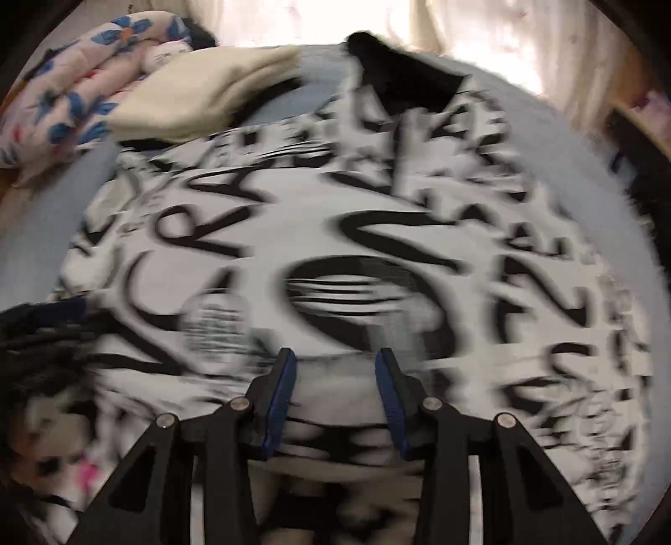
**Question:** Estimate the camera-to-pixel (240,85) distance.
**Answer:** Approximately 25.4 cm

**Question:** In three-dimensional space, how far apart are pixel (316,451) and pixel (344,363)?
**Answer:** Approximately 4.4 cm

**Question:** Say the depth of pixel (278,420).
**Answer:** Approximately 8.1 cm

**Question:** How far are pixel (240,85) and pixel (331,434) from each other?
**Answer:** Approximately 39.0 cm

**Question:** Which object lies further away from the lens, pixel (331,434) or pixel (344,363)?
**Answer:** Pixel (344,363)

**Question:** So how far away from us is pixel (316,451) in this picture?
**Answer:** Approximately 9.5 cm

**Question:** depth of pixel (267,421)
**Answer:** Approximately 7.4 cm

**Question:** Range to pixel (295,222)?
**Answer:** Approximately 17.6 cm

